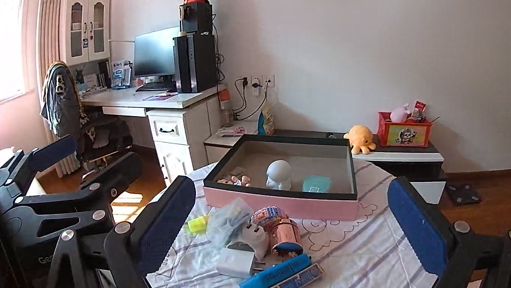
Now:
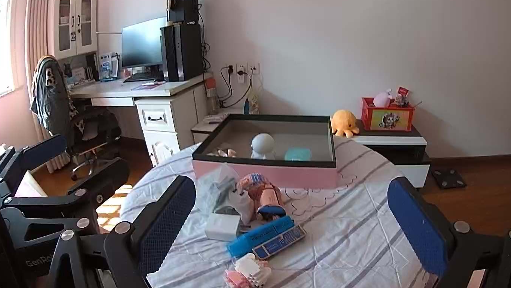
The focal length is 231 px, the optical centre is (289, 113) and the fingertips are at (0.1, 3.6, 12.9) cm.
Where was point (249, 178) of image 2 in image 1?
[264, 212]
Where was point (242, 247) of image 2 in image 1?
[256, 287]
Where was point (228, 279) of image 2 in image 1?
out of view
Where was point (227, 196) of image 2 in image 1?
[240, 231]
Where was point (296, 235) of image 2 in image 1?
[314, 274]
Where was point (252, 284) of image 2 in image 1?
out of view
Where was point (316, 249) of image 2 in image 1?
out of view
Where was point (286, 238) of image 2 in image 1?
[303, 277]
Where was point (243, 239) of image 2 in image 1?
[257, 278]
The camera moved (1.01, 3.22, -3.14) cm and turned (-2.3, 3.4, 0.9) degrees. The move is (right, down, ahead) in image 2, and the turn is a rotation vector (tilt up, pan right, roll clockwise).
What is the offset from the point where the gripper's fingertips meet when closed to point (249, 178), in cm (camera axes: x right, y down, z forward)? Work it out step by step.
In image 1: (264, 212)
Lens distortion: too large to triangulate
Depth by eye ≈ 36.3 cm
Right of the camera ≈ -6.6 cm
Down from the camera ≈ 10.6 cm
From the fingertips = (right, down, depth) - fingertips = (-6.6, 10.6, 36.3) - (0.1, 3.6, 12.9) = (-6.7, 7.0, 23.4) cm
Would the fingertips close on that exact spot? no
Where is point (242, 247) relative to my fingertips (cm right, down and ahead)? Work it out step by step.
In image 1: (256, 287)
Lens distortion: too large to triangulate
Depth by eye ≈ 26.5 cm
Right of the camera ≈ -6.3 cm
Down from the camera ≈ 17.7 cm
From the fingertips = (right, down, depth) - fingertips = (-6.3, 17.7, 26.5) - (0.1, 3.6, 12.9) = (-6.4, 14.1, 13.6) cm
Would the fingertips close on that exact spot? no
